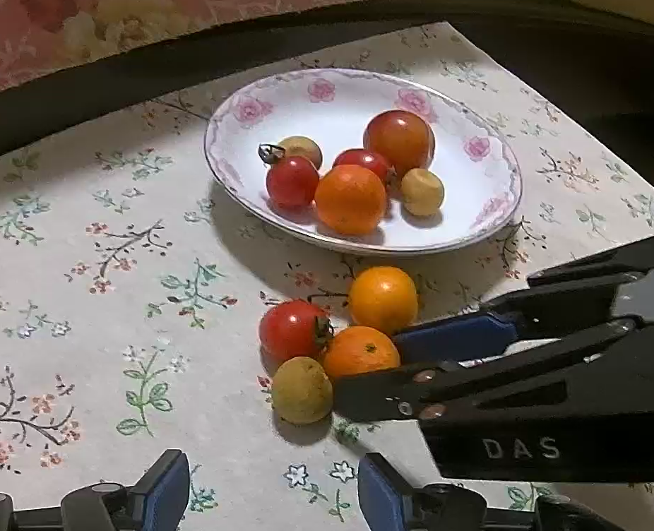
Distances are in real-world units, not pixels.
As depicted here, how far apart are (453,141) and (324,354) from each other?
194 millimetres

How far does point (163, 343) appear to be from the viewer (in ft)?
0.741

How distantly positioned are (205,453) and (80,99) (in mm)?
257

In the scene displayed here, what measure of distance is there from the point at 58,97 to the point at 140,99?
0.193 feet

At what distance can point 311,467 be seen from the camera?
0.194 metres

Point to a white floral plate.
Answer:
[482, 210]

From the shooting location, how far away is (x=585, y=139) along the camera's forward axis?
0.408 m

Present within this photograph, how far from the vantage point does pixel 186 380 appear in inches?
8.42

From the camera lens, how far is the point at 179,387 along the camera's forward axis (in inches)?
8.31

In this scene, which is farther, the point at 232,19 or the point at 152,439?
the point at 232,19

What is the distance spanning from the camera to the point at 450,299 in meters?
0.265

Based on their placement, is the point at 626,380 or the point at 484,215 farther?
the point at 484,215

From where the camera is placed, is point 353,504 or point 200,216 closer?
point 353,504

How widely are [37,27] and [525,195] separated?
0.332 meters

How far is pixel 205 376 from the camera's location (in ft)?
0.711

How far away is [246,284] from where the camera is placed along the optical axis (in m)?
0.255

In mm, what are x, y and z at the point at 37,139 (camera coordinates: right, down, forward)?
(-194, -93, 316)

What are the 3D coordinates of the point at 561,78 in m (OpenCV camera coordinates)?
(0.309, -0.253, 0.619)
